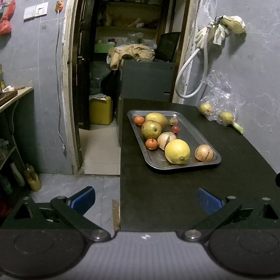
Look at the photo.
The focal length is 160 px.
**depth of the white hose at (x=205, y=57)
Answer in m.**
Depth: 0.708 metres.

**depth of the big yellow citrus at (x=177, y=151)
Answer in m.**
Depth: 0.328 metres.

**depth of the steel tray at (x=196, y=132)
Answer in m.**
Depth: 0.474 metres.

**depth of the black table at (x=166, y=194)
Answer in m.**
Depth: 0.283 metres.

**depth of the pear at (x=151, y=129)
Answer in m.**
Depth: 0.389 metres.

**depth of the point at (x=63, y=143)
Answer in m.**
Depth: 1.073 metres.

